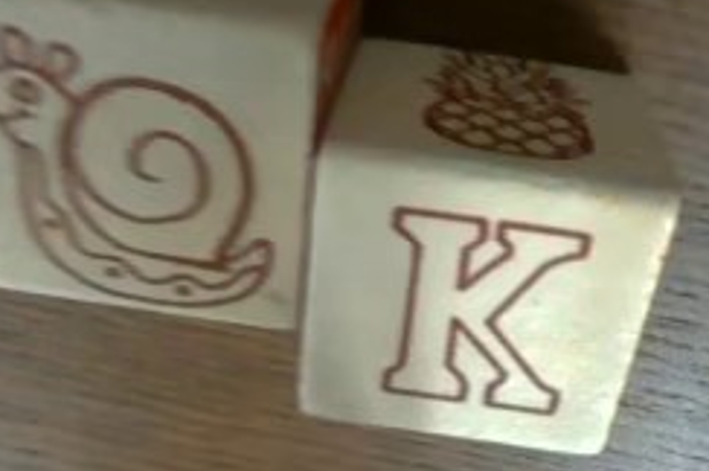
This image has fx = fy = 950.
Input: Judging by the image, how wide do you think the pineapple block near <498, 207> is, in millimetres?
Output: approx. 30 millimetres
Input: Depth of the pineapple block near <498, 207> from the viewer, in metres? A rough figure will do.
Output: approx. 0.08 metres
